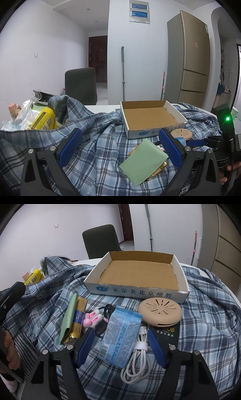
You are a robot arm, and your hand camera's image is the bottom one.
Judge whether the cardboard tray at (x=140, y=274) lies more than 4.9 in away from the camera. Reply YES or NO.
YES
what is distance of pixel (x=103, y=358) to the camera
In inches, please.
That's 4.5 in.
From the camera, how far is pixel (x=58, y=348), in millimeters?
It's about 144 mm away.
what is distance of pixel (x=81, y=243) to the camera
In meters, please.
Depth: 1.637 m.
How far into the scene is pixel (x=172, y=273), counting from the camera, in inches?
Looks like 9.6 in.
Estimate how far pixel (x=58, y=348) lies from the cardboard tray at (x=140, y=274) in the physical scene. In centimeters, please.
Estimated: 27.9 cm.
